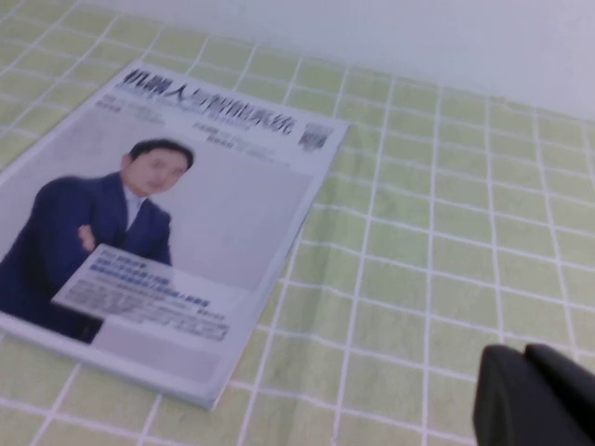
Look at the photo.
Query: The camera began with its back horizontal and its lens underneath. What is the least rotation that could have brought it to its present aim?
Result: 46°
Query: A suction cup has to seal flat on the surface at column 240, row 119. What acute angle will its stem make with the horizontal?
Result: 90°
